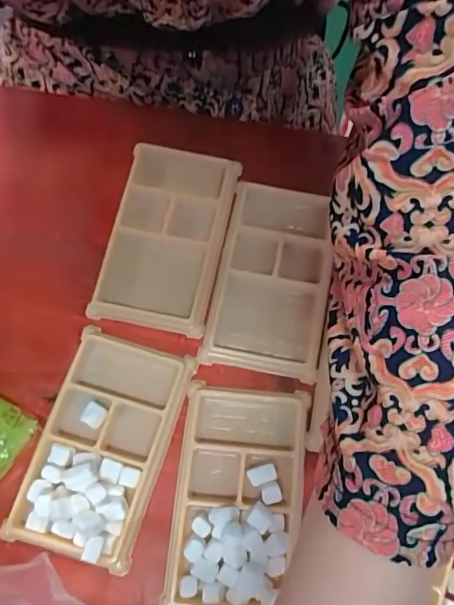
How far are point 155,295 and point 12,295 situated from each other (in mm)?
94

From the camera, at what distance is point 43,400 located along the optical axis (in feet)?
0.987

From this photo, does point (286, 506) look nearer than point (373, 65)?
No

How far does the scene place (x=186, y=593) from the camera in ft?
0.805

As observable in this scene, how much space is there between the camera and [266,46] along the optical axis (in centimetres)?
37.8

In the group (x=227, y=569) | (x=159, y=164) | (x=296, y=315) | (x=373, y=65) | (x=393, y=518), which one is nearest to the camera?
(x=393, y=518)

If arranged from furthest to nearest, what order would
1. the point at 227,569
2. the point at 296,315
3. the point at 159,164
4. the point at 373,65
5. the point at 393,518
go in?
1. the point at 159,164
2. the point at 296,315
3. the point at 227,569
4. the point at 373,65
5. the point at 393,518

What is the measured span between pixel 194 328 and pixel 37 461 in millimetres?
126

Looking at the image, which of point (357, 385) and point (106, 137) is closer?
point (357, 385)

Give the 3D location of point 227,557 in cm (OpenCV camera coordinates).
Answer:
(0.1, 14.9, 25.1)

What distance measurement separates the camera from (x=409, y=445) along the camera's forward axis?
0.131 meters

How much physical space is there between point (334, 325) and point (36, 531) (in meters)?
0.217

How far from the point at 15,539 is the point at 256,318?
20.2 cm

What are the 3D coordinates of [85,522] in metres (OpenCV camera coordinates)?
(-0.080, 0.125, 0.250)

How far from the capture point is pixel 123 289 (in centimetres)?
32.3

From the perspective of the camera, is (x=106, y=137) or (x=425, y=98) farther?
(x=106, y=137)

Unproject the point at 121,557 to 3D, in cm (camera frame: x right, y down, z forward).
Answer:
(-6.3, 15.2, 26.0)

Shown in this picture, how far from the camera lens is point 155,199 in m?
0.335

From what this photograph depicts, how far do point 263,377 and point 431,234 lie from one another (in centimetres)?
17.7

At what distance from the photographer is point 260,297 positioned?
0.315 m

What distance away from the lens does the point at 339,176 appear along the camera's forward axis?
0.172 meters

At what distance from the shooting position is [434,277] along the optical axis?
5.51 inches

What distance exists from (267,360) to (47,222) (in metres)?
0.181
